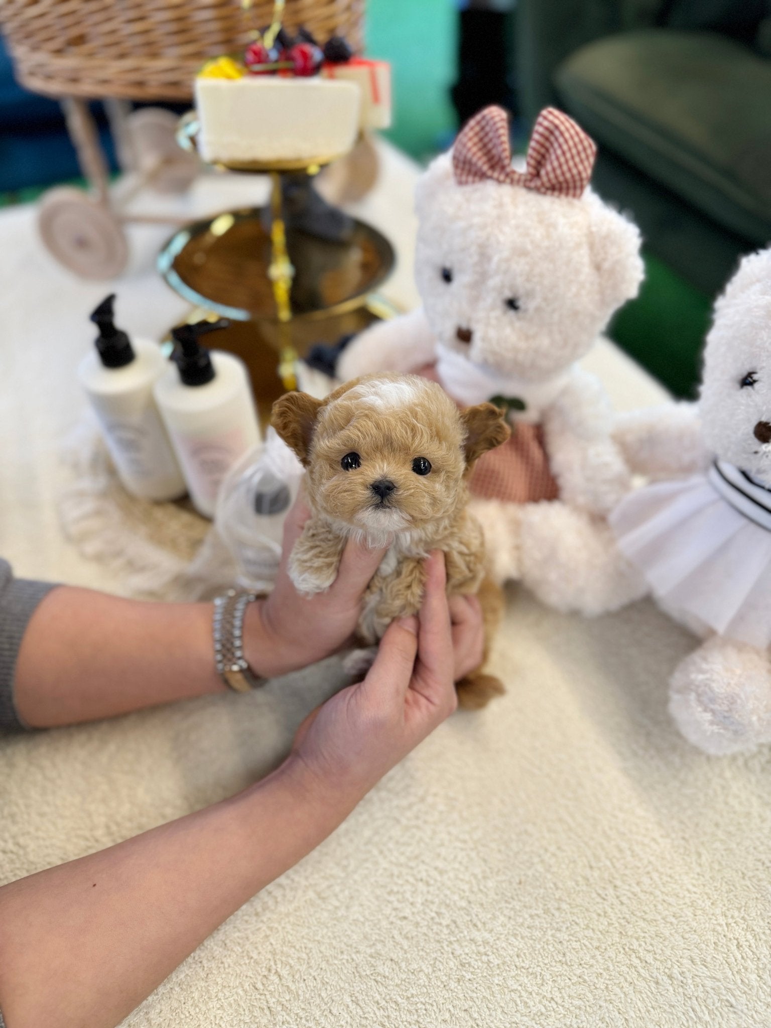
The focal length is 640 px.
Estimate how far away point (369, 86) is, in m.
0.733
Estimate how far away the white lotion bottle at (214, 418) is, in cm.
65.3
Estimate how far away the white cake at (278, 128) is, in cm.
66.5
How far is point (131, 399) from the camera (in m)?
0.680
